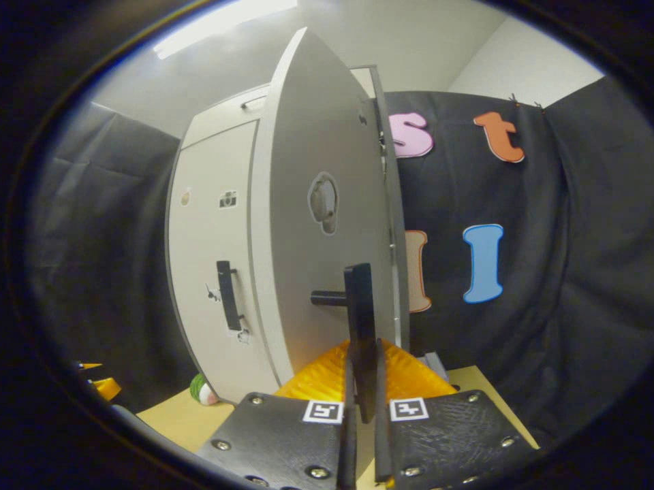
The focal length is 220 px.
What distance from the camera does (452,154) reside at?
1.590ft

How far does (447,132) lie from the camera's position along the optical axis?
48.7 centimetres

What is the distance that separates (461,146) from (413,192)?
0.775 feet

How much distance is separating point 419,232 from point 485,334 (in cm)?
40.9

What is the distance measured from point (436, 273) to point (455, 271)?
0.054 metres

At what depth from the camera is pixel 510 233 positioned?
17.30 inches

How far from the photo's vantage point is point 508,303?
0.438 m

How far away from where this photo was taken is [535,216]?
405 millimetres

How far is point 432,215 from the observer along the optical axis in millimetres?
497

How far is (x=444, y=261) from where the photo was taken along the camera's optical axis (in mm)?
490

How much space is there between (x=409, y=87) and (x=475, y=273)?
0.715 m

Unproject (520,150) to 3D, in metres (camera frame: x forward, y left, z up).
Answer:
(0.416, -0.587, 0.354)

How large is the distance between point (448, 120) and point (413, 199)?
33.3cm

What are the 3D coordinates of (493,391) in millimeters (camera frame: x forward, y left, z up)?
(335, -440, -476)

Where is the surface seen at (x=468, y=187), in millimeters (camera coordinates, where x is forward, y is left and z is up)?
(473, -369, 181)

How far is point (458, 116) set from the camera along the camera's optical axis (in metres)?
0.475

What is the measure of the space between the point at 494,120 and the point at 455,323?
0.753 m

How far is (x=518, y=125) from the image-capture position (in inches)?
16.10
